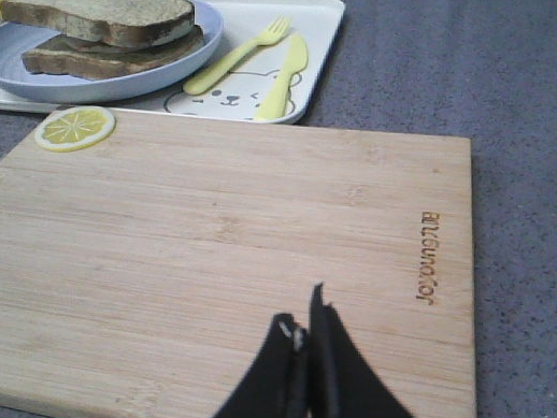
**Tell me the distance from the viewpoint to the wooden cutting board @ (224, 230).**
31.9 centimeters

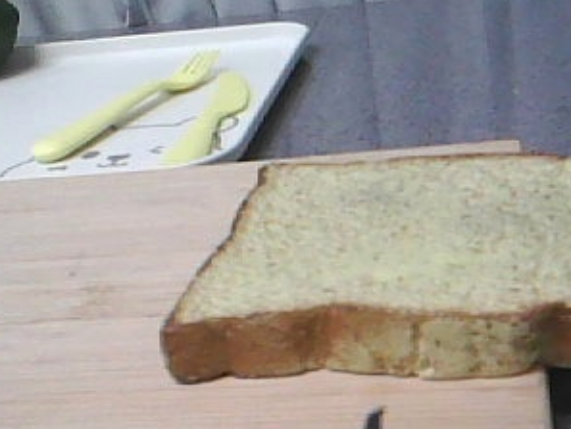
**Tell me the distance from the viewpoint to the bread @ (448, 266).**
26.6 centimeters

